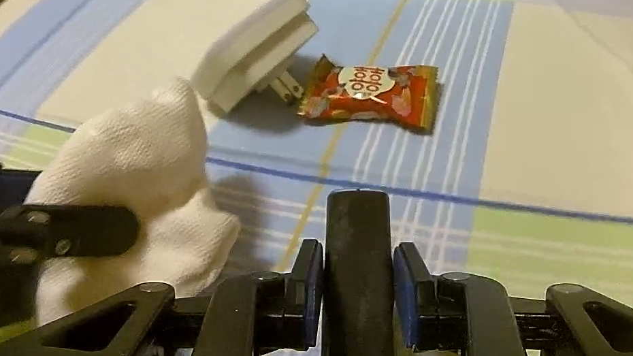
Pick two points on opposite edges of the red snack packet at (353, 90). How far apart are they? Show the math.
Actual size ~ 6.9 cm
Edge pixels: (306, 86), (435, 99)
Size in pixels = sqrt((435 - 306)**2 + (99 - 86)**2) = 130 px
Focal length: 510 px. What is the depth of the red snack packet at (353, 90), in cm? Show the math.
Distance from the camera = focal length * actual size / size in pixels = 510 * 6.9 / 130 = 27.1 cm
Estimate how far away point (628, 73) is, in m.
0.277
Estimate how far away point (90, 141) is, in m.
0.162
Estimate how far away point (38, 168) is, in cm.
26.8
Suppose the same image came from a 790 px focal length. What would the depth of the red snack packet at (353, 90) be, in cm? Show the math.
Distance from the camera = focal length * actual size / size in pixels = 790 * 6.9 / 130 = 41.9 cm
